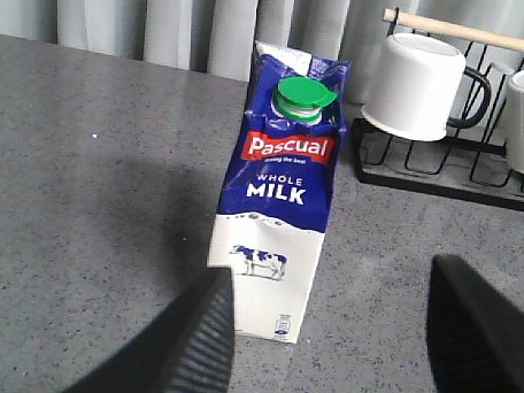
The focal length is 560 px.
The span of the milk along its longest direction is 0.20 metres.
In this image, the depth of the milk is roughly 0.36 metres.
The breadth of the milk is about 0.07 metres.
